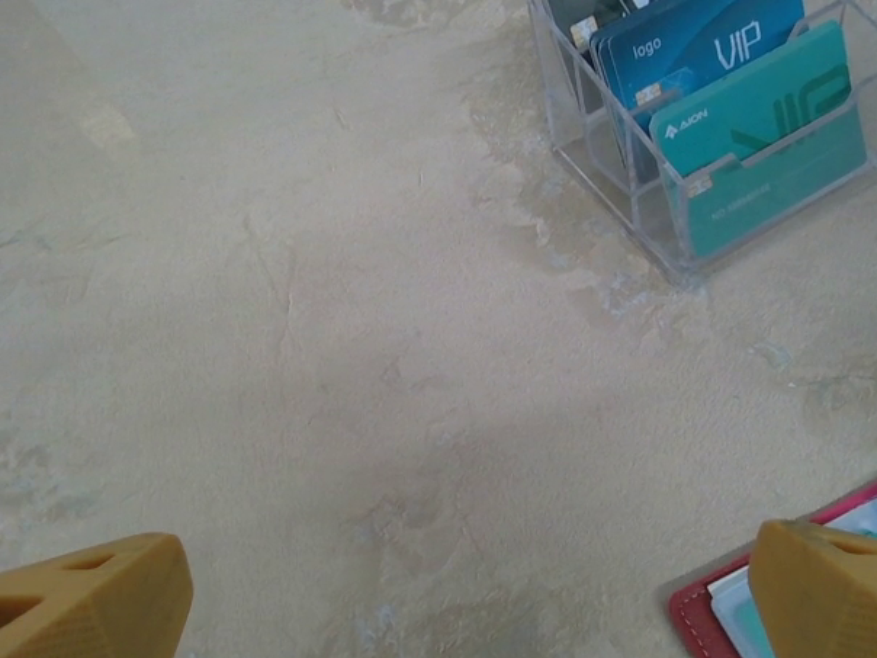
Question: left/right + up/down from the gripper's centerline to the stand at x=610, y=161
Tell me briefly.
Answer: Approximately 6.0 cm right and 3.8 cm up.

Question: Looking down the gripper's axis, how far ahead of the tips is the blue VIP card at x=712, y=50? Tell me briefly.
Answer: About 17.5 cm along the axis.

Question: What depth would a depth sensor at the camera report for the stand at x=610, y=161? Tell me briefly.
Answer: About 23.0 cm from the camera.

Question: From the wrist camera, does the blue VIP card at x=712, y=50 show up left or right of the gripper? Answer in a sentence.
Answer: That's right.

